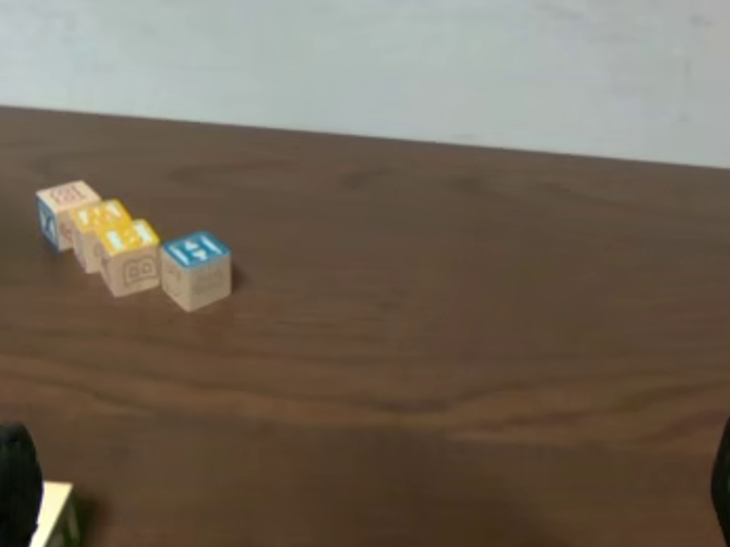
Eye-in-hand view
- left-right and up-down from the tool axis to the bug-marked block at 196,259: 3.7 inches left, 4.0 inches down.
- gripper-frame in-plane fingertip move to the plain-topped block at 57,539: 4.2 inches left, 5.0 inches down.
